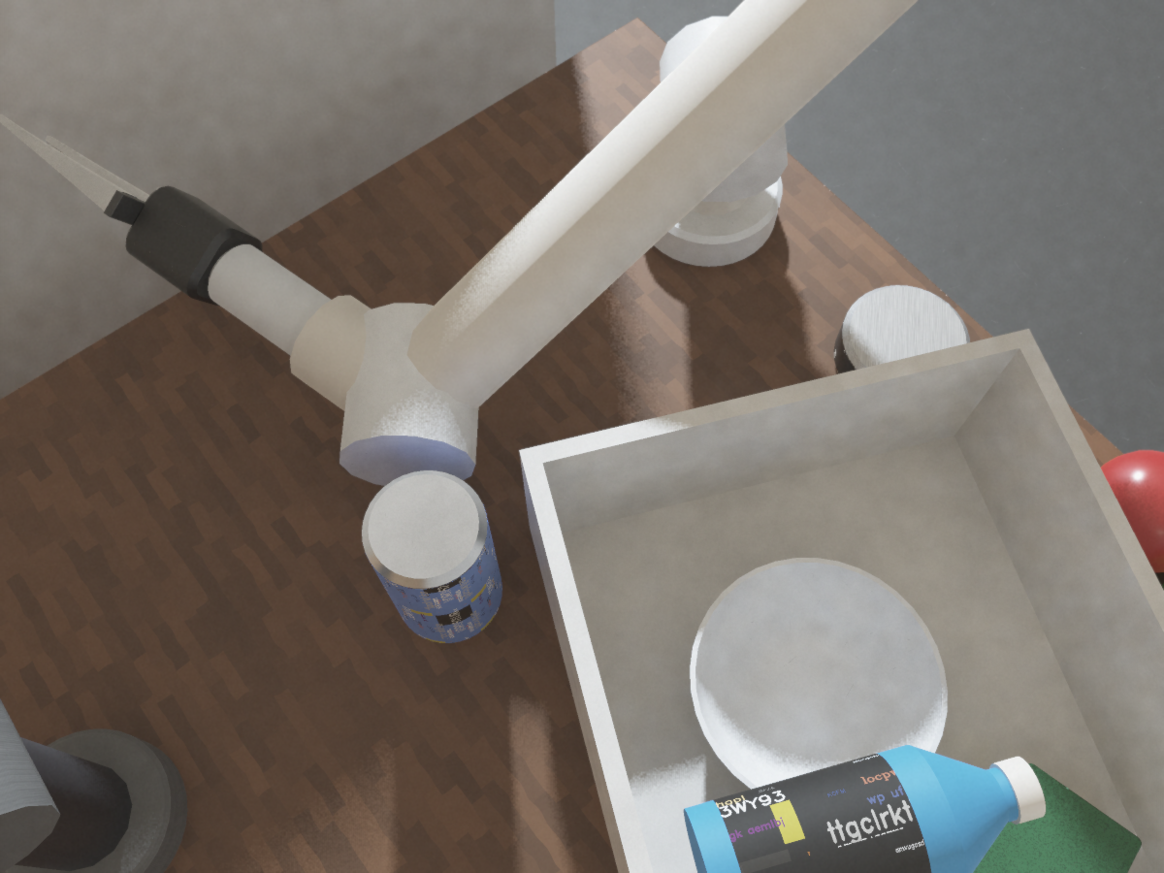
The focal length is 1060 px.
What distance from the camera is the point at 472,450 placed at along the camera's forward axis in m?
0.615

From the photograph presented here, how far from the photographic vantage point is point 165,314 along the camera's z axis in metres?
0.749

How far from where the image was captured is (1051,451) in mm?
592

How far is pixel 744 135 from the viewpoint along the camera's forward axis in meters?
0.548

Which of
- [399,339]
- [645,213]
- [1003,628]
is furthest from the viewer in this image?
[1003,628]

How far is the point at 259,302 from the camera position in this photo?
63.9 cm

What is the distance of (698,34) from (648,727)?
0.433 m

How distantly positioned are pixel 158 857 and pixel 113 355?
0.342 metres

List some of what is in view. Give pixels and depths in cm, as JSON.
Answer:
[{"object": "bowl", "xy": [814, 671], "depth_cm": 63.4}]

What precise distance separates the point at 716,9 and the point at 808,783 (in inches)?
67.72

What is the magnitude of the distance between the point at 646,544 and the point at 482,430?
136 mm

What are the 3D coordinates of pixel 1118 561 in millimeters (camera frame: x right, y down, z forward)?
(281, 65, 553)

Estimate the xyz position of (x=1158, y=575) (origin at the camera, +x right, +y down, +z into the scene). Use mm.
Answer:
(364, 88, 667)

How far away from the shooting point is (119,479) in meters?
0.696

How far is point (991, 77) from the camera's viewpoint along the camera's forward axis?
6.136 feet

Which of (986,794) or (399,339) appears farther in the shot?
(399,339)

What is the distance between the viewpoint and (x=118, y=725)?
62.8 cm

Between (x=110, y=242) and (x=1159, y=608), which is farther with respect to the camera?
(x=110, y=242)
